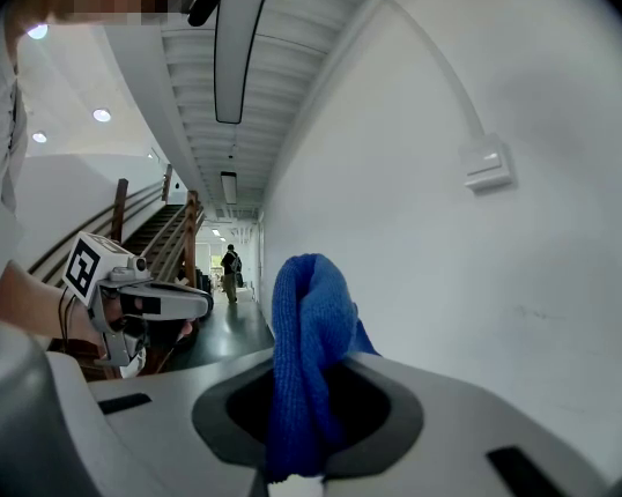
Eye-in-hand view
Query: Of pixel (367, 135) and pixel (398, 279), is the latter farther from the camera? Yes or no?
Result: no
Query: In this image, which is closer: pixel (439, 210) or pixel (378, 308)?
Result: pixel (439, 210)
Query: Find the depth of pixel (278, 385).
Result: approx. 0.063 m
